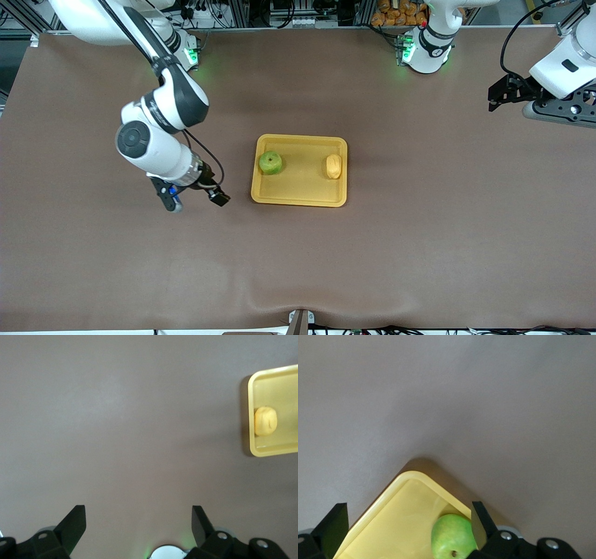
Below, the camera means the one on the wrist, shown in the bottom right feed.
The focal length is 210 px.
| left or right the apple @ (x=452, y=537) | right |
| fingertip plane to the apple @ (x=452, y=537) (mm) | 150 |
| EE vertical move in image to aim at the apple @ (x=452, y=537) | down |
